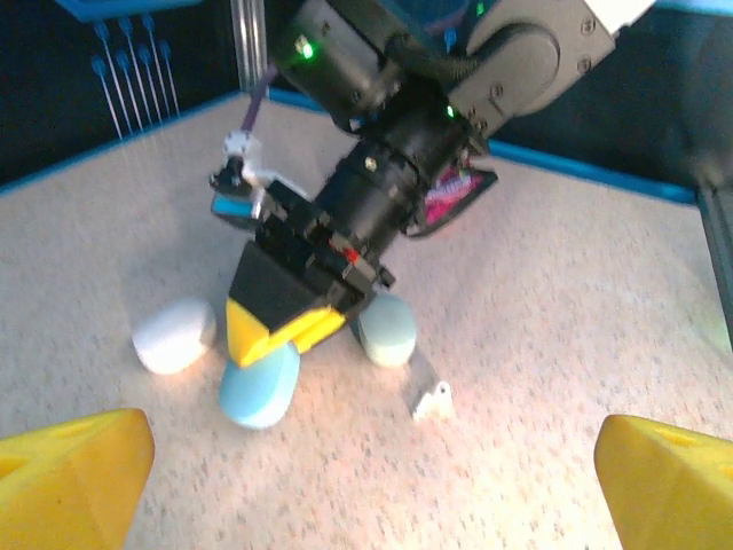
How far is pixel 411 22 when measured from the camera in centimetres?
24.9

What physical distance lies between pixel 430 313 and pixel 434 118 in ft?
0.556

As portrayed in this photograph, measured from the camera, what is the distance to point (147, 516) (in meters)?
0.239

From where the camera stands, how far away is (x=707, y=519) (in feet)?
0.203

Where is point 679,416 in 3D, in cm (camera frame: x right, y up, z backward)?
(22.0, -10.0, -31.0)

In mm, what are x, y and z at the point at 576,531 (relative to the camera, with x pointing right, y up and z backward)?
(118, -144, -247)

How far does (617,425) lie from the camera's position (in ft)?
0.270

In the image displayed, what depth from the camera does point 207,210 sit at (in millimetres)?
476

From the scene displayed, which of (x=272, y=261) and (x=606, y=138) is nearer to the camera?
(x=272, y=261)

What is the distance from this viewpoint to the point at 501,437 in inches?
11.40

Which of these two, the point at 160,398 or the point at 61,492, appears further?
the point at 160,398

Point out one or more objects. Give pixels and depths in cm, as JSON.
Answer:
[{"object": "pale green rounded case", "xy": [387, 329], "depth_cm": 32.5}, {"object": "white rounded case", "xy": [173, 336], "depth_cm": 30.4}]

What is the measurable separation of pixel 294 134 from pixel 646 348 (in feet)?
1.671

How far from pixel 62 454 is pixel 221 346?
0.896ft

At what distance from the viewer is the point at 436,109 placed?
0.261m

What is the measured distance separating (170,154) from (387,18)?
433 mm

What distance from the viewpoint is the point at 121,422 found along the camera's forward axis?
3.20 inches

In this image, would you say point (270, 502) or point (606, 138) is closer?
point (270, 502)
